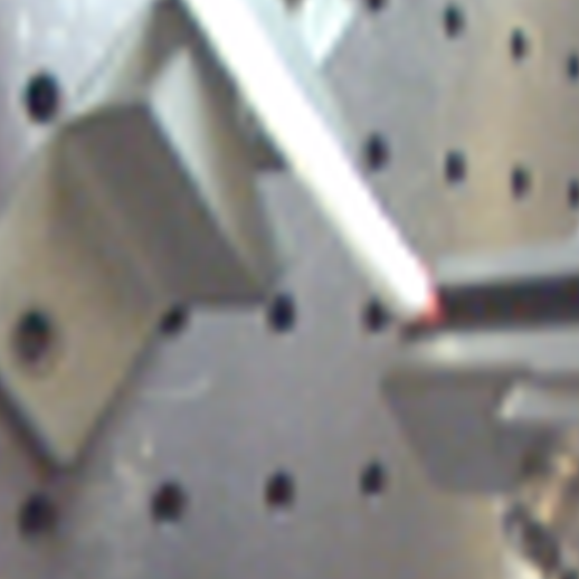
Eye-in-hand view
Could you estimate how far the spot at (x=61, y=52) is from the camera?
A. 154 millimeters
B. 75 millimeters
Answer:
A
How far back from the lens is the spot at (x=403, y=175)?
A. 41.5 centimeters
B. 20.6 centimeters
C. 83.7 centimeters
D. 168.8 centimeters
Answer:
B
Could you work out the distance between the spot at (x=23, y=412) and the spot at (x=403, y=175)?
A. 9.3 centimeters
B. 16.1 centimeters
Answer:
A
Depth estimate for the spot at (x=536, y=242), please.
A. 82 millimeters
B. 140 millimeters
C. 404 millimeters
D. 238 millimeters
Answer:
D
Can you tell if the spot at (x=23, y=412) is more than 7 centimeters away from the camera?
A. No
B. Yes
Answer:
B
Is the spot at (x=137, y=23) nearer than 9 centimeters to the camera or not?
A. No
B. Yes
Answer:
A
